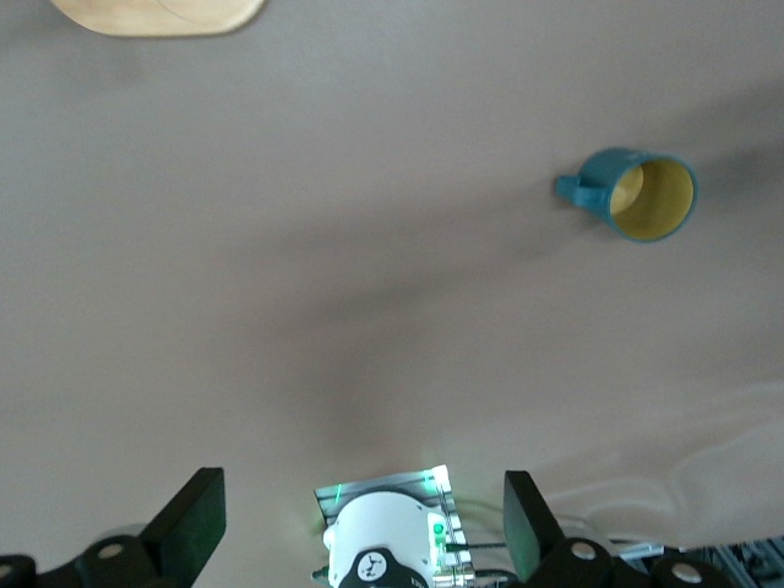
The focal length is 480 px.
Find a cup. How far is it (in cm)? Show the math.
Location: (643, 196)
Edges: (588, 159), (686, 219)
Apparent span = √((686 - 588)² + (219 - 159)²) = 115 px
Real span ≈ 11.3 cm
Distance from the camera = focal length · real span / apparent span = 480 · 11.3 / 115 = 47.2 cm
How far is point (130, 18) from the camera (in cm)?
44.8
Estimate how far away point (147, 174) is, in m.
0.506
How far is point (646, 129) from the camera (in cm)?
49.6
